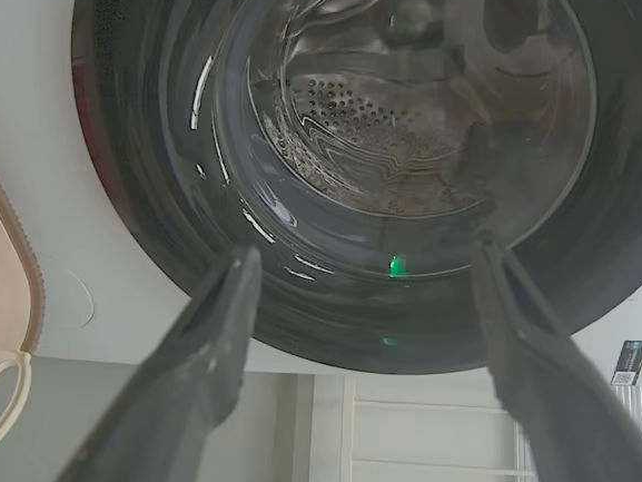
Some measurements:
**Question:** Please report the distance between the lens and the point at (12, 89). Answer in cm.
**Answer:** Approximately 49.4 cm.

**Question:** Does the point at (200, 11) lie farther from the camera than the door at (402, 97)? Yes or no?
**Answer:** No.

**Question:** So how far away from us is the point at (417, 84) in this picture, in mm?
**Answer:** Approximately 472 mm.

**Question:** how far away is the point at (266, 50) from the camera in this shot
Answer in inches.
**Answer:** Approximately 18.7 in.

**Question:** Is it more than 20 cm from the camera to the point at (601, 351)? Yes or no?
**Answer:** Yes.

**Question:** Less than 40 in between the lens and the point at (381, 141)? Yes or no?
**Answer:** Yes.

